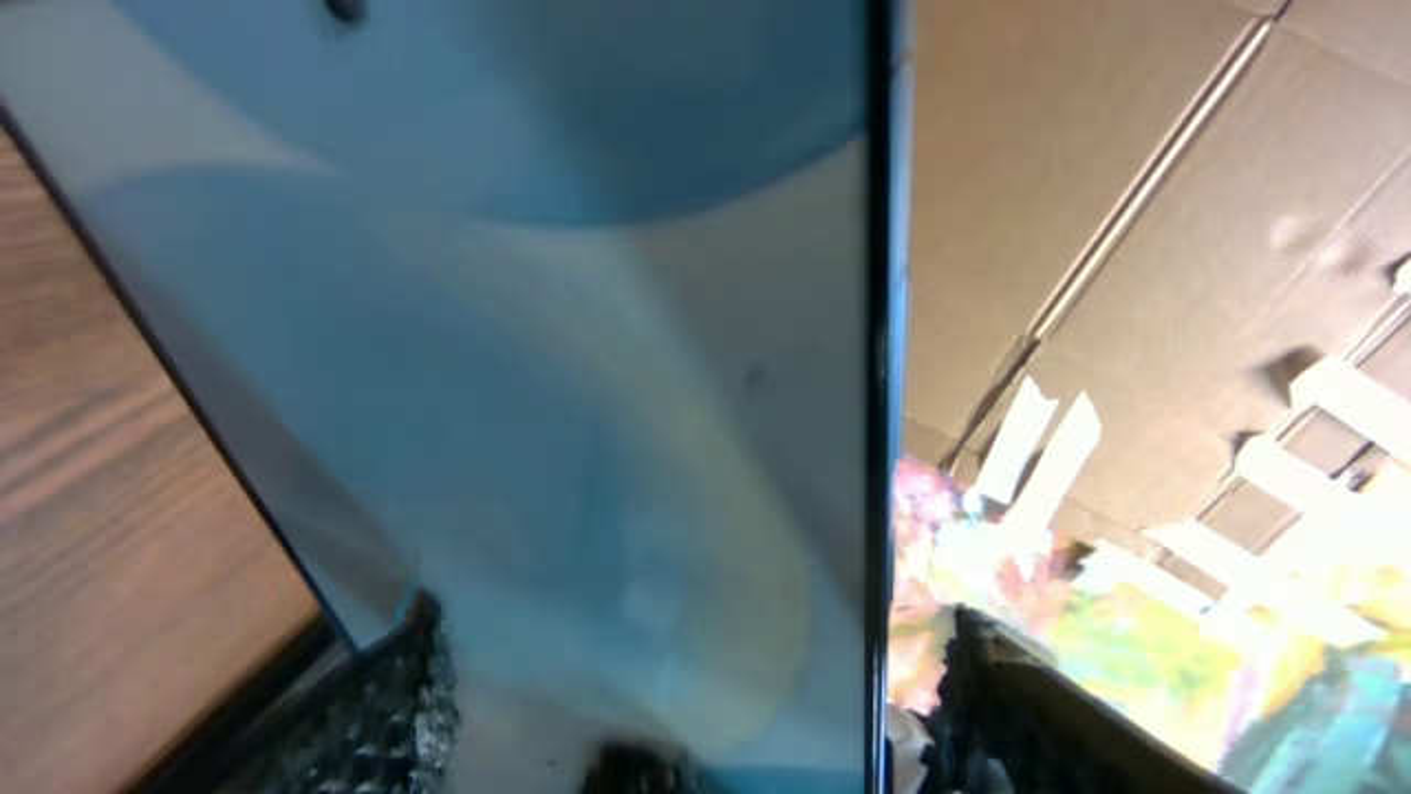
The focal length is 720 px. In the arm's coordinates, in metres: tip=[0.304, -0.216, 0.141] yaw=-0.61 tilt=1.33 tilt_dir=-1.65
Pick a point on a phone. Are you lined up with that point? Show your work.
Phone: pixel (492, 232)
Spot straight below the gripper: (700, 651)
Gap right in the picture ~ 0.029 m (measured in the arm's xy plane; from this camera angle, the point appears left of the landing spot)
Gap up in the picture ~ 0.049 m
Picture right, in the arm's axes = (cos(yaw), sin(yaw)) = (cos(-0.61), sin(-0.61)) = (0.820, -0.573)
Picture up, in the arm's axes = (-sin(yaw), cos(yaw)) = (0.573, 0.820)
Move = gap right * picture right + gap up * picture up = 0.029 * (0.820, -0.573) + 0.049 * (0.573, 0.820) = (0.052, 0.024) m
Target = tip + move = (0.304, -0.216) + (0.052, 0.024) = (0.356, -0.192) m
Length of the move = sqrt(0.052**2 + 0.024**2) = 0.057 m
Lined up (within 0.02 m)? 0.057 >= 0.02, so no
